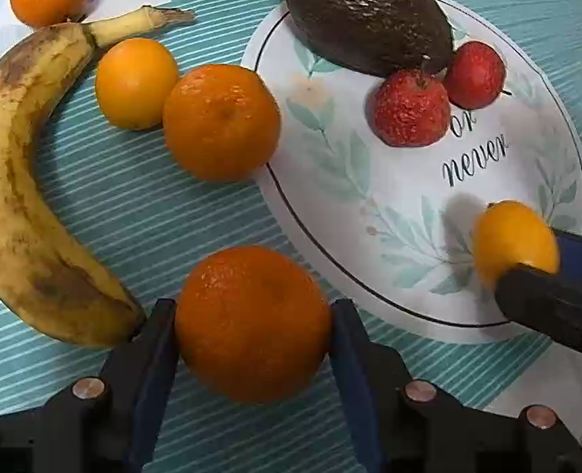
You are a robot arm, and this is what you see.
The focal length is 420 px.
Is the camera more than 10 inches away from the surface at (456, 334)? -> nope
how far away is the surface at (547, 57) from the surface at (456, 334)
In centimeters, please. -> 20.8 centimeters
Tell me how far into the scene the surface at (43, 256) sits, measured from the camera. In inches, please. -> 4.2 inches
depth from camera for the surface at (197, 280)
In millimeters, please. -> 107 millimeters
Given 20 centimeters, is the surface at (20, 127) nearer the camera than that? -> yep
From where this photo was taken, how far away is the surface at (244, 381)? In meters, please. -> 0.100 meters
